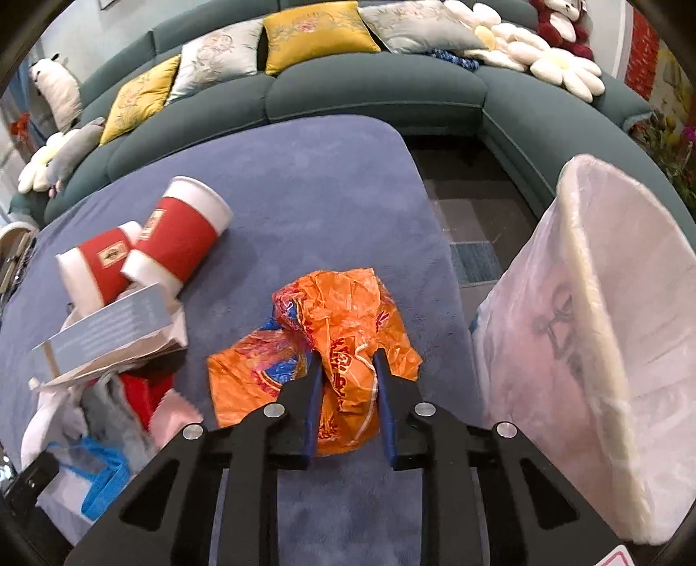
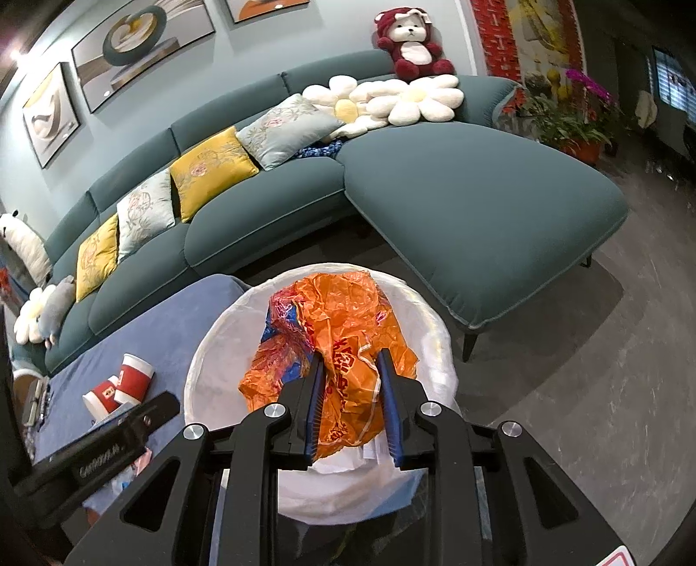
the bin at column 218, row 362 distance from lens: 10.6 in
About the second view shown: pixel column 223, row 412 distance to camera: 9.8 in
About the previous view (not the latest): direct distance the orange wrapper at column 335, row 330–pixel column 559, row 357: 3.8 in
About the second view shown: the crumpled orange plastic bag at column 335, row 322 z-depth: 4.7 in
